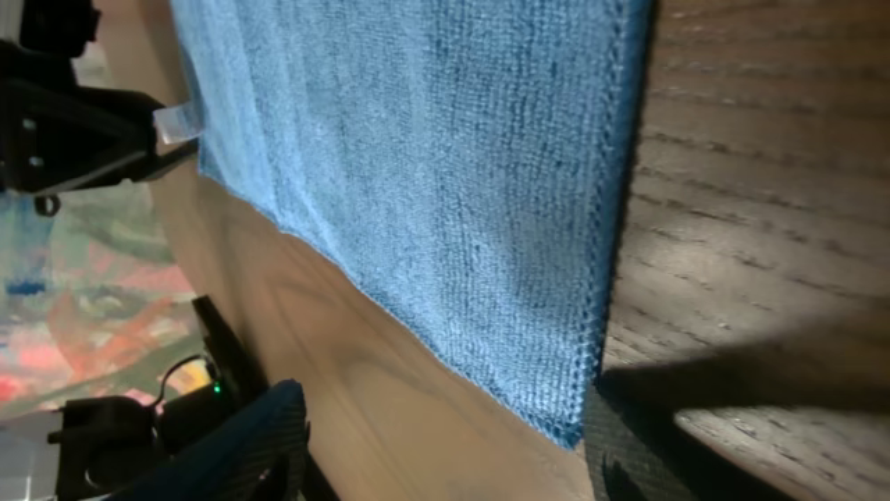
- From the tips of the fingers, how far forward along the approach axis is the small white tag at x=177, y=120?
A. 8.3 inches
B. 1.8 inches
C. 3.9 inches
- A
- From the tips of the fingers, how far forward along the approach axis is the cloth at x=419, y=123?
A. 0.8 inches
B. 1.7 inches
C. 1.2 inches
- B
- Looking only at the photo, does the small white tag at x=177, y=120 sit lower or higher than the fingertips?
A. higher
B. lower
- A
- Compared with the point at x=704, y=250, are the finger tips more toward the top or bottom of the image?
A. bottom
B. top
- A
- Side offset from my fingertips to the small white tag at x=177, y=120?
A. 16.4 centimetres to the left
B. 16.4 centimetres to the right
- A
